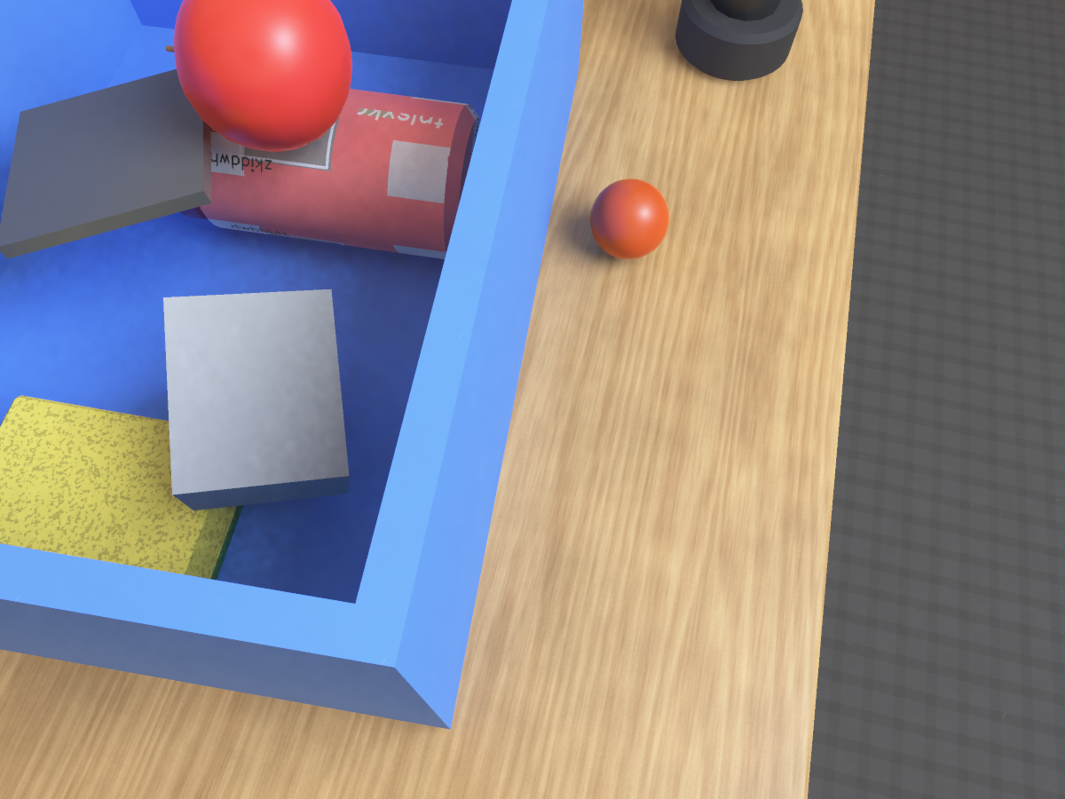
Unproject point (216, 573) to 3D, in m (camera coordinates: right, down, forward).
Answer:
(-0.143, 0.079, 0.367)

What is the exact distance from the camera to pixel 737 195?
47.8cm

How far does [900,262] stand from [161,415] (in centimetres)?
147.0

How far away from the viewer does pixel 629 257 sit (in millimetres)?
438

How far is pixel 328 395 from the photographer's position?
1.063 ft

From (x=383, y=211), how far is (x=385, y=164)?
2.2cm

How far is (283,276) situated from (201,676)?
0.22 metres

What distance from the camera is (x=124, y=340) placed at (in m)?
0.42

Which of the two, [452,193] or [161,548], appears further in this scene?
[452,193]

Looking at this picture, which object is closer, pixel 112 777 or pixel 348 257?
pixel 112 777

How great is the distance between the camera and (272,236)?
457mm

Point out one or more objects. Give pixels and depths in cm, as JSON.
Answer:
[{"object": "jar", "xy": [353, 177], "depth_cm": 39.0}, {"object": "ball", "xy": [629, 218], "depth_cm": 42.1}]

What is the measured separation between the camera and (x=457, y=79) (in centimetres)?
51.4

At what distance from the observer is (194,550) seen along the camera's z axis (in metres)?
0.34

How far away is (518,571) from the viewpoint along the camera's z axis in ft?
1.23

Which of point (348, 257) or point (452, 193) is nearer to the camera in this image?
point (452, 193)

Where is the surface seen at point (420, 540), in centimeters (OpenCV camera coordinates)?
(-2.9, 3.6, 20.7)

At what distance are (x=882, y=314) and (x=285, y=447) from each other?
140.3 centimetres
